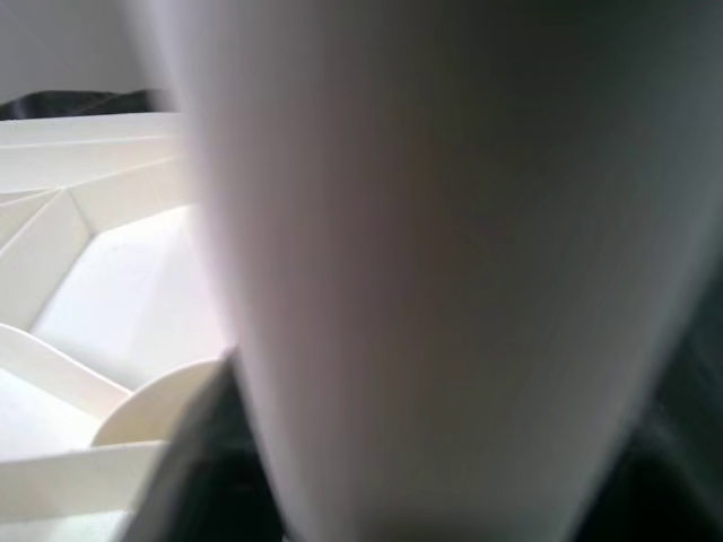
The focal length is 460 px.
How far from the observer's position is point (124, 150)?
0.295 meters

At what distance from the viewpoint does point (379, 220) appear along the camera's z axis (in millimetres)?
48

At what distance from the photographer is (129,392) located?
0.163 meters

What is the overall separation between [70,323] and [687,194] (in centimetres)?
22.6

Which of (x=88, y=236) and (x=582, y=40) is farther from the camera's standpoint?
(x=88, y=236)

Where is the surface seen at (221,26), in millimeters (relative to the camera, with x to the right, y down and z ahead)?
(-15, -25, 48)

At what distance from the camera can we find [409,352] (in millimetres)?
54

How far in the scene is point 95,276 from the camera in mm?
234

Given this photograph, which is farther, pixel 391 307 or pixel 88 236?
pixel 88 236

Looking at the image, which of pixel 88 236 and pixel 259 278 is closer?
pixel 259 278

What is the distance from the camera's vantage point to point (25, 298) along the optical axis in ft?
0.708

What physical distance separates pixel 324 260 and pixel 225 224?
1.5 cm

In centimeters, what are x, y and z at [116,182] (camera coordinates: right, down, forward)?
(-14.7, -5.0, 27.5)

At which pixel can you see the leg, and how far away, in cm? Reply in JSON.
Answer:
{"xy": [451, 259], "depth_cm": 4.9}

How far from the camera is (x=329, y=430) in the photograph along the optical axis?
0.062 m

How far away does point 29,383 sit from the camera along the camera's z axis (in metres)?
0.176

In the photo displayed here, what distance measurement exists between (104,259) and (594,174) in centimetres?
25.9

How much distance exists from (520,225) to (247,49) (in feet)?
0.111
